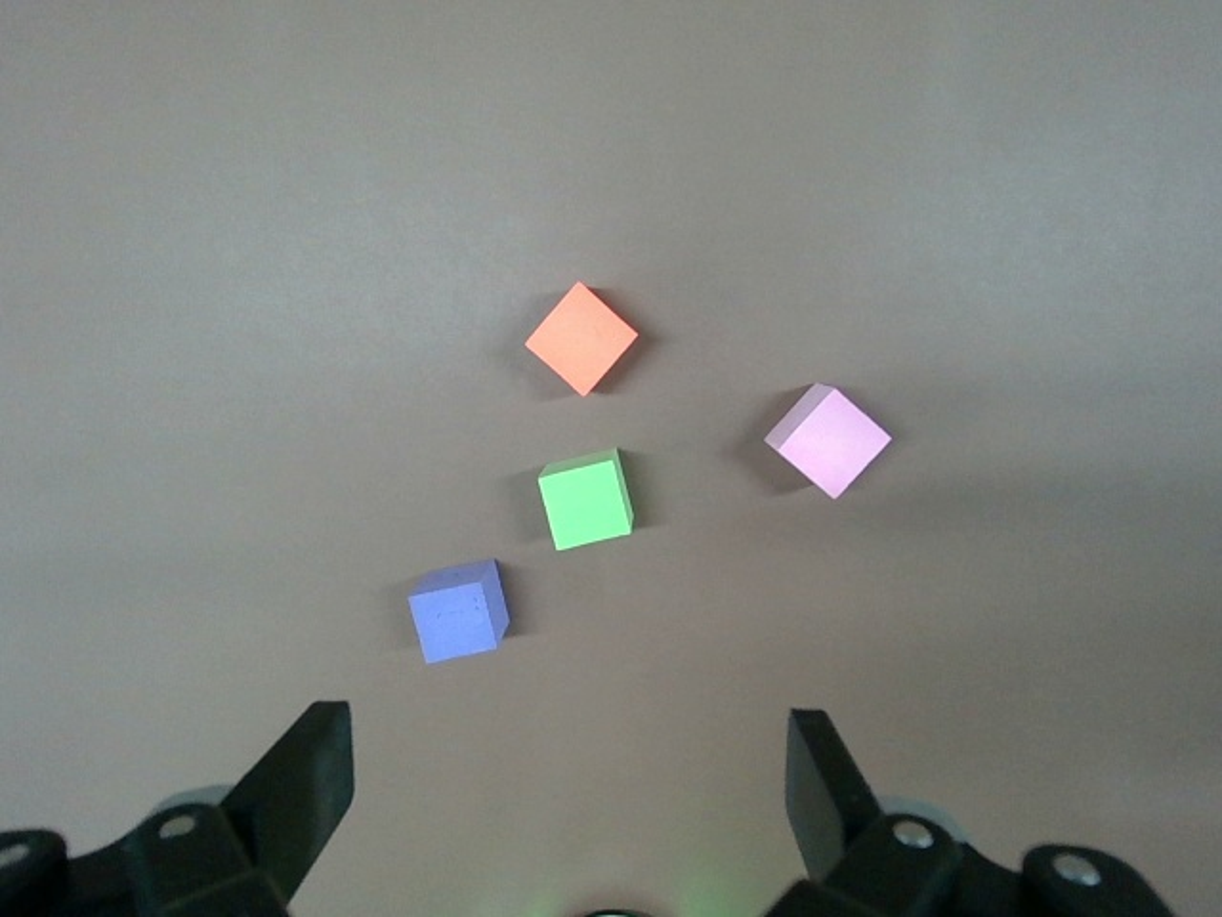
Query: Which would survive longer if the image were gradually cropped from the left: the purple block seen at (825,438) or the orange block seen at (583,335)? Format: JSON
Result: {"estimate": "the purple block"}
Query: With y growing downward, would a filter keeping objects whose y is greater than the y of the green block seen at (587,505) keep the orange block seen at (583,335)? Format: JSON
Result: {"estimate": "no"}
Query: In top-left-origin pixel coordinates, would checking whether the y of the green block seen at (587,505) exceeds the y of the orange block seen at (583,335) return true? Format: JSON
Result: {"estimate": "yes"}
Query: A vertical partition drawn in the image halfway between the orange block seen at (583,335) and the purple block seen at (825,438) splits the picture in two. Which part holds the orange block seen at (583,335): left or right? Format: JSON
Result: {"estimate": "left"}
